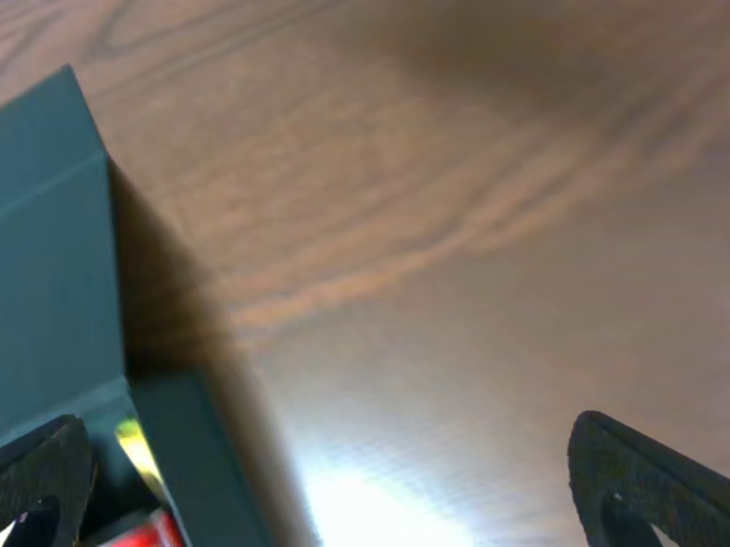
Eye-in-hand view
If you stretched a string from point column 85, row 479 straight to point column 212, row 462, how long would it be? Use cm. 22.8
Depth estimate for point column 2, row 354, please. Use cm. 28.2
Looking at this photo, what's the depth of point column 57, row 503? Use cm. 8.2
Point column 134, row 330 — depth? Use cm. 33.3
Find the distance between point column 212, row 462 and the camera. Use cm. 30.1
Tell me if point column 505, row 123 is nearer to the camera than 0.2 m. no
